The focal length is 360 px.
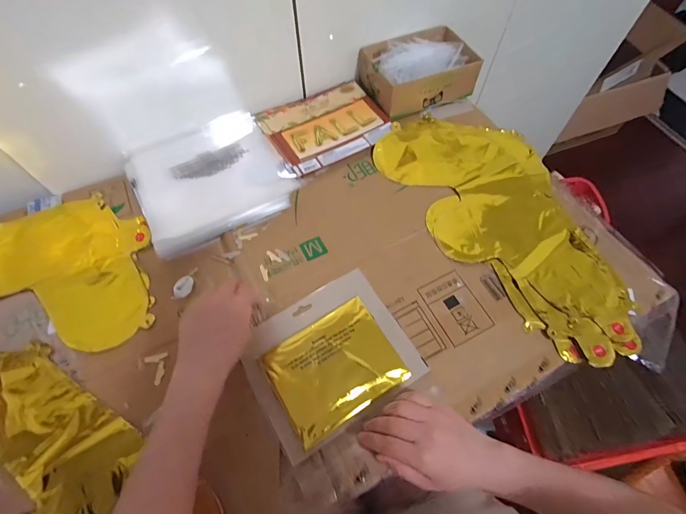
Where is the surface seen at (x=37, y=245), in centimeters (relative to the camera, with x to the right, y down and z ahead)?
(-45.1, -1.7, 52.8)

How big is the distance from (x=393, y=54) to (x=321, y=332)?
0.522 m

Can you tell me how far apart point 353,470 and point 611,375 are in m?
0.556

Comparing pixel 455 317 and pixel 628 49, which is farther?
pixel 628 49

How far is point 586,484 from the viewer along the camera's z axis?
35.8 cm

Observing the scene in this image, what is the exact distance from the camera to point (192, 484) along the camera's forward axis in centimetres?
31.3

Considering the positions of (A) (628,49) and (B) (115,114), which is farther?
(A) (628,49)

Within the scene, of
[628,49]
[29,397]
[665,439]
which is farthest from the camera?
[628,49]

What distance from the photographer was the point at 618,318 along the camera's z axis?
0.483 metres

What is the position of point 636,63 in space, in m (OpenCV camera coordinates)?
(1.146, -0.754, 1.393)

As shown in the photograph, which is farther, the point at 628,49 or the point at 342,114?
the point at 628,49

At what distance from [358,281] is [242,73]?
0.410 meters

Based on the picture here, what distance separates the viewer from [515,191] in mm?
571

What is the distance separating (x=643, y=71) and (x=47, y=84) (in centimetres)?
218.8

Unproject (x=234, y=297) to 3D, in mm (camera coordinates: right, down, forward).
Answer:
(-119, 45, 392)

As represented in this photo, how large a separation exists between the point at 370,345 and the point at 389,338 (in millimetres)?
28

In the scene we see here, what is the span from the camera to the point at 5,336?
462 millimetres

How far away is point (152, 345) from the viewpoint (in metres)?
0.456

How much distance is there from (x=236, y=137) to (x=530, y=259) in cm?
53.3

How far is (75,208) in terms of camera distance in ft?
1.871

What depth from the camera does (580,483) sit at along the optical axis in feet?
1.176

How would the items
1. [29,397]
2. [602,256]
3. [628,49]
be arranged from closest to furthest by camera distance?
1. [29,397]
2. [602,256]
3. [628,49]

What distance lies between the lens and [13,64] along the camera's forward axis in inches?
17.93
